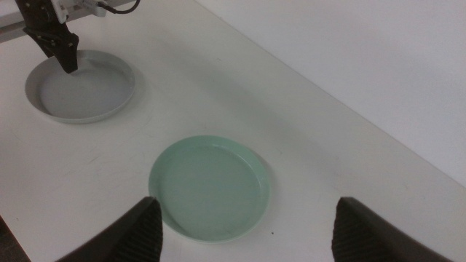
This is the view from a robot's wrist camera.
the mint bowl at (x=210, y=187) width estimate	18.7 cm.
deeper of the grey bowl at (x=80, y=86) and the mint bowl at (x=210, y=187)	The grey bowl.
